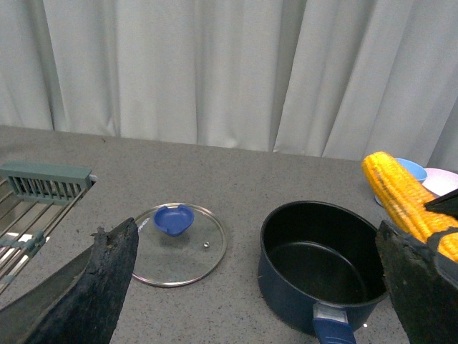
Estimate how much forward motion is left before the fingertips draw level with the corn near [403, 196]. Answer in metres. Number only.
Answer: 0.134
How far ahead along the tool axis is the pot near [320, 271] from the TCP (metres)? Number only.
Answer: 0.217
Vertical misalignment, gripper frame, to the pot near [320, 271]: how much and which way (metres)? Number only. Count up as positive.
Answer: -0.268
Is the corn near [403, 196] located on the left relative to the gripper in this image?
Answer: Nope.
Please report the left/right offset of the pot near [320, 271] from the gripper. Answer in metres. Number only. Count right as positive.
Answer: 0.126
